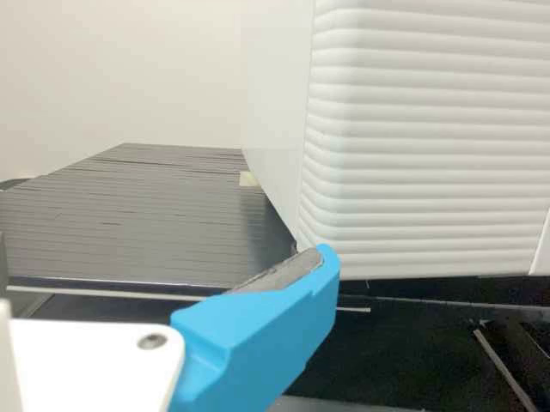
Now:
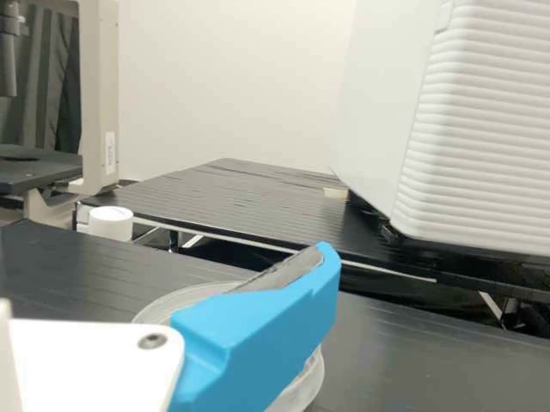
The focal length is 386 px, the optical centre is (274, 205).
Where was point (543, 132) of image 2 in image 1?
[505, 97]
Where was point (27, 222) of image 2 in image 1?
out of view
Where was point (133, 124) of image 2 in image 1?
[13, 113]
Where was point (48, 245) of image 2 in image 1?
out of view
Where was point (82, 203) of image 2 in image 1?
out of view
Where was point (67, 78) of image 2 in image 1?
out of view
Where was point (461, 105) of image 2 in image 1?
[373, 65]
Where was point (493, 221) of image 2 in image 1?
[440, 239]
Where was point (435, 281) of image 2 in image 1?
[369, 310]
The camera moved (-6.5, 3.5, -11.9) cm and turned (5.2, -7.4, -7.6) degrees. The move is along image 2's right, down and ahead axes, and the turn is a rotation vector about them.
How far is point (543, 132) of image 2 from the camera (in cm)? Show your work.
Same point in image 1: (505, 97)
Lens distortion: small
Without the rotation = (505, 97) rotated by (-5.2, 7.4, 7.6) degrees = (585, 163)
Parallax in x = 585 − 543 = 42 px
Pixels from centre = 585 − 274 = 311 px
Depth = (focal length × move right − pixels from centre × move ahead) ÷ parallax = (386 × (-6.5) − 311 × (-11.9)) ÷ 42 = (-2509 − (-3700.9)) ÷ 42 = 1191.9 ÷ 42 = 28.4 cm
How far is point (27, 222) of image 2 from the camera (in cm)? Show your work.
Same point in image 1: out of view, so can't triangulate
Depth ≈ 34.3 cm
